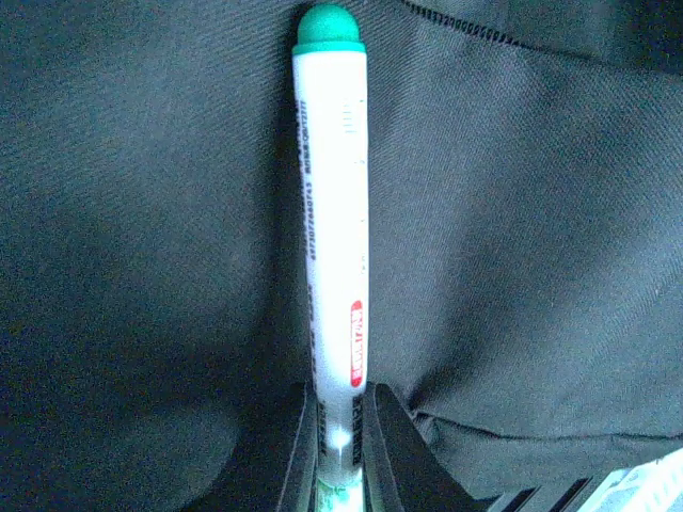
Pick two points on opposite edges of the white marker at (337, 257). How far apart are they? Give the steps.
Actual size ≈ 1.1 cm
Edge pixels: (307, 258), (368, 256)
Size in the image = √((368 − 307)² + (258 − 256)²) = 61 px
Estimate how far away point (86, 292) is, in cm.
8.4
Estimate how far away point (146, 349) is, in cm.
9.2
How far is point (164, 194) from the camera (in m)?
0.08
